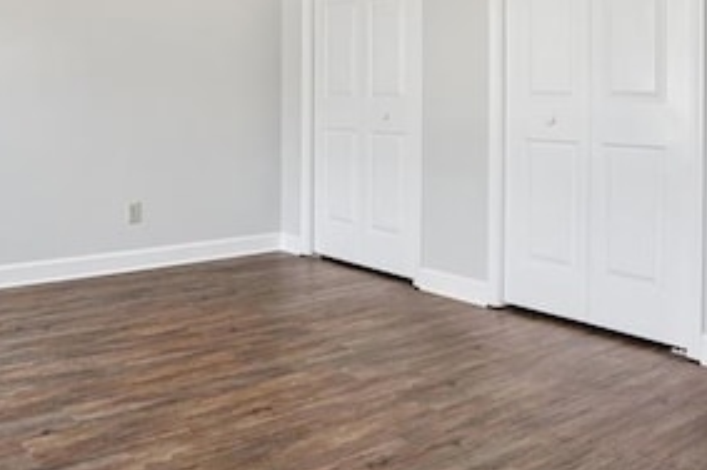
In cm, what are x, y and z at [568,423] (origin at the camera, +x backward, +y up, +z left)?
(-278, -58, -66)

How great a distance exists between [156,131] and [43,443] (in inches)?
105

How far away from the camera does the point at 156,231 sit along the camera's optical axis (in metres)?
4.81

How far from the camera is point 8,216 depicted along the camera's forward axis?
4.19 meters

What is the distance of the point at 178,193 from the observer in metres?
4.88

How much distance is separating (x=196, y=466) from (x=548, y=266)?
2195 mm

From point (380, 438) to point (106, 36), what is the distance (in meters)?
2.98

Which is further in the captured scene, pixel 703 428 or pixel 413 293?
pixel 413 293

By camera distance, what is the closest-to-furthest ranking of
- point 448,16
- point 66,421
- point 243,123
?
1. point 66,421
2. point 448,16
3. point 243,123

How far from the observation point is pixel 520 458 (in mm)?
2502

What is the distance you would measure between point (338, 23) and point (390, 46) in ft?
1.61

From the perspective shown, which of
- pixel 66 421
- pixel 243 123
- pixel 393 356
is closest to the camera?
pixel 66 421

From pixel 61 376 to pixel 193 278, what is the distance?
1.64 metres

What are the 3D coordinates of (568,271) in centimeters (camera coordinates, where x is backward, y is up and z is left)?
(-390, -14, -96)

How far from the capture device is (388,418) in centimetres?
273

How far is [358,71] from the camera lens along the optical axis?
4.78 m

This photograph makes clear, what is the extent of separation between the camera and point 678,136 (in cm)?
342

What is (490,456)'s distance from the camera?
2.50m

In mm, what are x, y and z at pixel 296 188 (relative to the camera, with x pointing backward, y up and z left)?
(-5320, 315, 395)

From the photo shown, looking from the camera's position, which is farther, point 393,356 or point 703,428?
point 393,356

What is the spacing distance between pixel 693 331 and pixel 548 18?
1.47m

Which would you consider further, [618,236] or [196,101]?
[196,101]

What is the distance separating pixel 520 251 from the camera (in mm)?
4090
